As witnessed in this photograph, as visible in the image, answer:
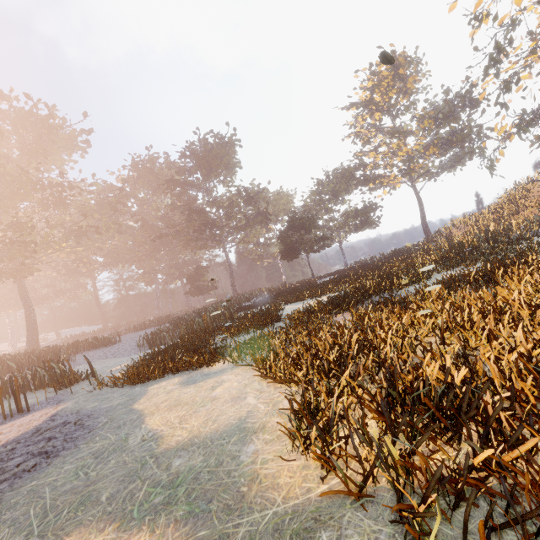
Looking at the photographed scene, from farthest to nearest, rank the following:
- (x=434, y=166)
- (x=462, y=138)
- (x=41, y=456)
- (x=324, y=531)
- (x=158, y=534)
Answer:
(x=434, y=166) → (x=462, y=138) → (x=41, y=456) → (x=158, y=534) → (x=324, y=531)

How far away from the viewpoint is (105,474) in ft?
11.0

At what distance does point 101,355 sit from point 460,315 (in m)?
24.3

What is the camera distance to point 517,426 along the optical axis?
6.15ft

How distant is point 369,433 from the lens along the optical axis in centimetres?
256

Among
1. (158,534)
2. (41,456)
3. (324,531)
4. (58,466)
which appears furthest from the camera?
(41,456)

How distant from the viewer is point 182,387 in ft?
20.0

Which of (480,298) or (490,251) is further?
(490,251)

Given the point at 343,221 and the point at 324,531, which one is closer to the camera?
the point at 324,531

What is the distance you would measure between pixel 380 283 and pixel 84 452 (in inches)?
414

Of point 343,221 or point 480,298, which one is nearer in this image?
point 480,298

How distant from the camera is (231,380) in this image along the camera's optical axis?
5609mm

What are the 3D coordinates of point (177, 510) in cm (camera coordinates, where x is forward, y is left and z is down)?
(242, 83, 215)

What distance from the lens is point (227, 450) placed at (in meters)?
3.12

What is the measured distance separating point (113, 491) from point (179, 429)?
1.12 meters

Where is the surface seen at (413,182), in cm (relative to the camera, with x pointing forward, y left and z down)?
(4850, -2584, -1569)

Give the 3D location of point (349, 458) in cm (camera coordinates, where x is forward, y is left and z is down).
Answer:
(244, -72, 170)

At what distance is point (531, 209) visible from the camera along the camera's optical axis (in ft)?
84.1

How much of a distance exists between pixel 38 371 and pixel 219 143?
3846 centimetres

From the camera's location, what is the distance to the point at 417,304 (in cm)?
617

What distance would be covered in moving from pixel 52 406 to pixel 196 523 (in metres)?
8.21

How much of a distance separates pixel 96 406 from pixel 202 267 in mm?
42436

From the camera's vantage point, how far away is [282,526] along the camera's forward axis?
1.96 meters
